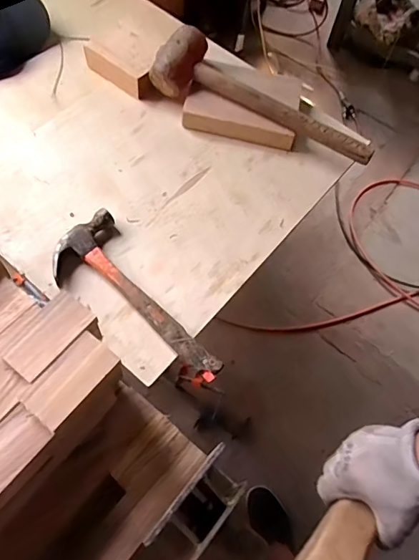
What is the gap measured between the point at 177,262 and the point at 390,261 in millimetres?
1255

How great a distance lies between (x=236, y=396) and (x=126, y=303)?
841 mm

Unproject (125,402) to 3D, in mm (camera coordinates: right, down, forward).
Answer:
(-93, 136, 496)

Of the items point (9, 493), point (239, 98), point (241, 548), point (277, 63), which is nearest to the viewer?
point (9, 493)

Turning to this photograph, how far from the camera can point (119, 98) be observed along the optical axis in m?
0.802

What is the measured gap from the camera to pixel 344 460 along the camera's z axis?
479mm

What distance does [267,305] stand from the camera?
1.483 meters

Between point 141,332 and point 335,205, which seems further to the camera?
point 335,205

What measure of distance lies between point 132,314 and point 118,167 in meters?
0.263

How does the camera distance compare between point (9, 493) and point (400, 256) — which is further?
point (400, 256)

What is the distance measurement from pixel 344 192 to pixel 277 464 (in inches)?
40.12

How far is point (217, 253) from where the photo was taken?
0.687m

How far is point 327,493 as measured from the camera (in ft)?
1.637

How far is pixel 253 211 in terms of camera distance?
2.395ft

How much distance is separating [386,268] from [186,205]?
3.916ft

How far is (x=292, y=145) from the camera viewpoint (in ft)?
2.601

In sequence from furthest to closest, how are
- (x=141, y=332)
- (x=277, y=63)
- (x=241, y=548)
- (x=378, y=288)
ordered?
(x=277, y=63), (x=378, y=288), (x=141, y=332), (x=241, y=548)

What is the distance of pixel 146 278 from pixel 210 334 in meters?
0.783

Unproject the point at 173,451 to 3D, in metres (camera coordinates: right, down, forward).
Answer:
(-0.039, 0.185, 0.483)

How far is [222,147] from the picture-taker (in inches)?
31.03

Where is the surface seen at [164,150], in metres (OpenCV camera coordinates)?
(-0.079, -0.223, 0.771)

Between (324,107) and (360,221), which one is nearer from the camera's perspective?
(360,221)

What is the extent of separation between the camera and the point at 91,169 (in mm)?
735
